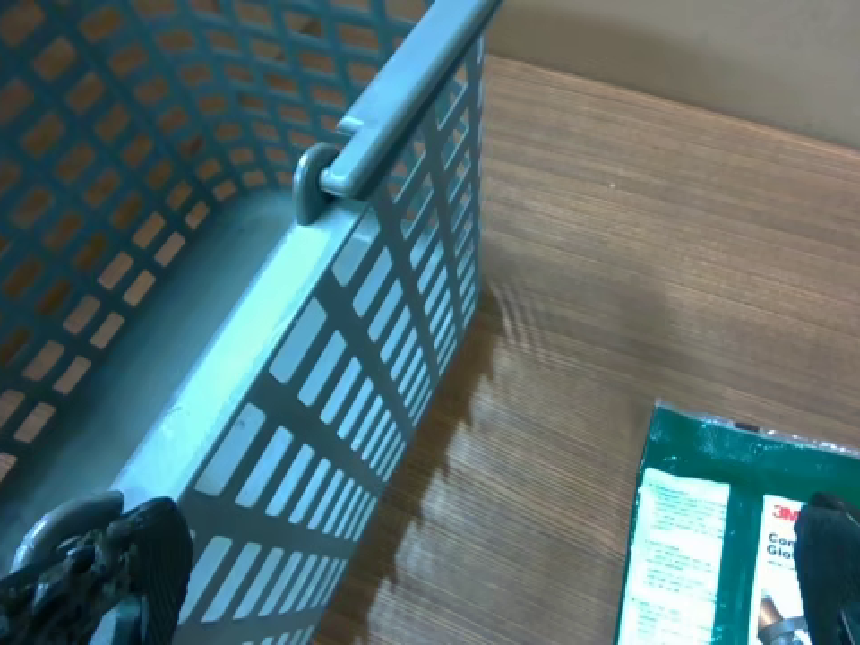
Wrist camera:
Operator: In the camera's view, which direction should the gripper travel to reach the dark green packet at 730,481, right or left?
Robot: Right.
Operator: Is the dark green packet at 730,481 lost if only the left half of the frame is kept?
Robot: Yes.
